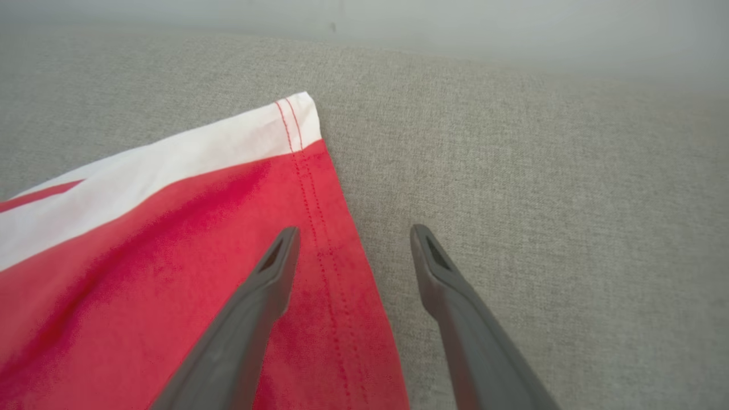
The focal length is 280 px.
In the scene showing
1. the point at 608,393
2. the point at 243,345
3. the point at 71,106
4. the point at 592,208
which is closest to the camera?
the point at 243,345

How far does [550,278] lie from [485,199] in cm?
4.5

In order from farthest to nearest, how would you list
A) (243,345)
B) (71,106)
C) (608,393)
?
(71,106) → (608,393) → (243,345)

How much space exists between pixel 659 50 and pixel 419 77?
0.920 feet

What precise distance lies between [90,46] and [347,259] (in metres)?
0.260

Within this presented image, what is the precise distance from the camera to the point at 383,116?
15.4cm

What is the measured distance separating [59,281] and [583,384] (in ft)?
0.724

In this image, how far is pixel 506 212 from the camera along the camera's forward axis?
0.130 m

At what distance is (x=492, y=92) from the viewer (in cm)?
15.7

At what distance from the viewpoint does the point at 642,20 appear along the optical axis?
23.1 centimetres

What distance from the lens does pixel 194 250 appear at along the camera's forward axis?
0.407 feet

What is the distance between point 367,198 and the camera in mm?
136

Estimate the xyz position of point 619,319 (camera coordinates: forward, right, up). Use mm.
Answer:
(113, 108, -39)

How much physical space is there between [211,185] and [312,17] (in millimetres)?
267

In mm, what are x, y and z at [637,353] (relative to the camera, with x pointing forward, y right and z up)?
(108, 112, -52)

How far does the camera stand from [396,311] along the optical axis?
0.389 ft

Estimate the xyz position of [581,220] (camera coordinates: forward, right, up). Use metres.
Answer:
(0.127, 0.101, 0.003)

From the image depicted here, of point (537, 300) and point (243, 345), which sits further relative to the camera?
point (537, 300)

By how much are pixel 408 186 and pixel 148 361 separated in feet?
0.438

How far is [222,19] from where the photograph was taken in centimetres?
31.5

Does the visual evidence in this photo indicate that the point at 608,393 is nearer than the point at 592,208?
Yes

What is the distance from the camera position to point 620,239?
0.404 feet

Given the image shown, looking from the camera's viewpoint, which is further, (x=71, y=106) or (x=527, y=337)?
(x=71, y=106)
